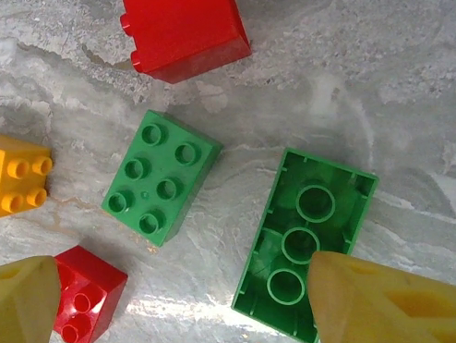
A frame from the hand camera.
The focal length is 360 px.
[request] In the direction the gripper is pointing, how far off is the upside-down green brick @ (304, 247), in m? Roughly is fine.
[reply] It's 0.03 m.
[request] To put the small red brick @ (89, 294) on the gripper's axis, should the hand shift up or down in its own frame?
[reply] In the gripper's own frame, pointing straight at the small red brick @ (89, 294) requires the gripper to move down.
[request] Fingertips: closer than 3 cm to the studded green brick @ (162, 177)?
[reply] no
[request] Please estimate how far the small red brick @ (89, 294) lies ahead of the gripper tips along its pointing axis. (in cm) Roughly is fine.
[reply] It's 4 cm.
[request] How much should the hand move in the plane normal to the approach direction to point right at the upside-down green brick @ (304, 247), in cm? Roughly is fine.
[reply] It's 4 cm right and 2 cm down in the gripper's frame.
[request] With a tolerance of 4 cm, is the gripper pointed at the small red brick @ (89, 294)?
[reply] no
